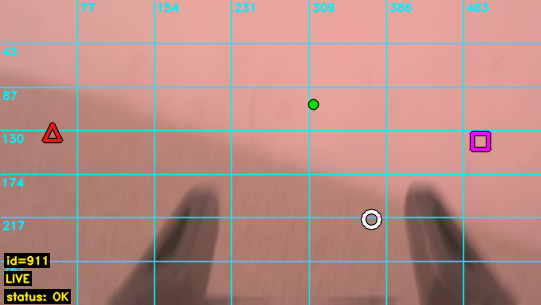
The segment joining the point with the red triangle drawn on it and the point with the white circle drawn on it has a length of 24.6 centimeters.
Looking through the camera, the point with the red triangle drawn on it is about 37.4 centimeters away.
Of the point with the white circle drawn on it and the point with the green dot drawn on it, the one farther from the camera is the point with the green dot drawn on it.
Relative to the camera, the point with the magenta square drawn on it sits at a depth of 53.0 centimeters.
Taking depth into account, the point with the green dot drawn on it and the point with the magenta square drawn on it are 19.4 centimeters apart.
